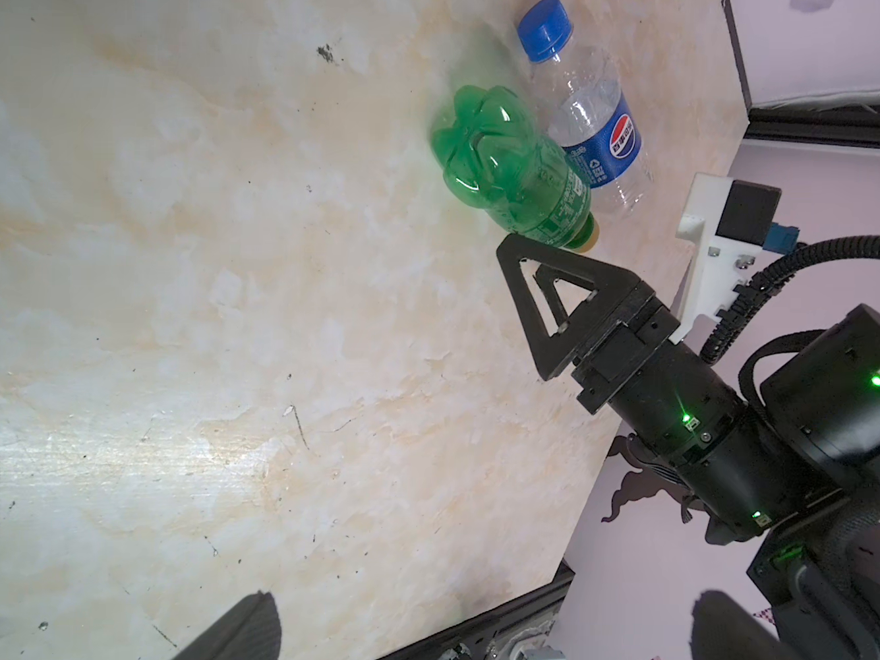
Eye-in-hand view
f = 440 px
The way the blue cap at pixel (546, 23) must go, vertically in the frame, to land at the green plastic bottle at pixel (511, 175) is down.
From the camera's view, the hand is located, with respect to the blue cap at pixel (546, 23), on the left.
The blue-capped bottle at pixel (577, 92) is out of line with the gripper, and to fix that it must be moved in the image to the left.
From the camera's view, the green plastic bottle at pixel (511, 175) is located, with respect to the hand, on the right.
